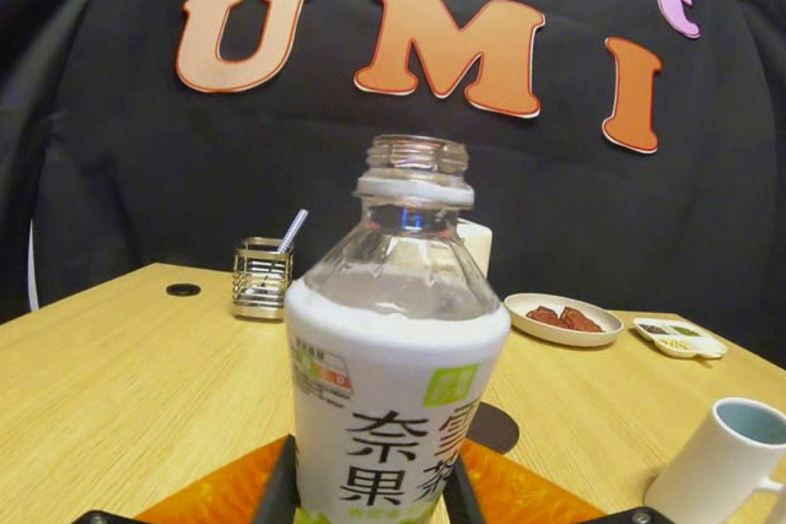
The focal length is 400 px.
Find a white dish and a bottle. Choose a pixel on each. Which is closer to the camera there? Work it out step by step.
White dish: pixel (523, 301), depth ≈ 63.1 cm
Bottle: pixel (397, 319), depth ≈ 8.5 cm
Depths: 8.5 < 63.1
Closer to the camera: bottle
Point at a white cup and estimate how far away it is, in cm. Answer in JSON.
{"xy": [474, 233], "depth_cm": 42.9}
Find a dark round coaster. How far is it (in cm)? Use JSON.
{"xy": [495, 433], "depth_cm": 29.2}
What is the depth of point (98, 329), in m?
0.383
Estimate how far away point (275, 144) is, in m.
0.677
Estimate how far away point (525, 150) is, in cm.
67.8
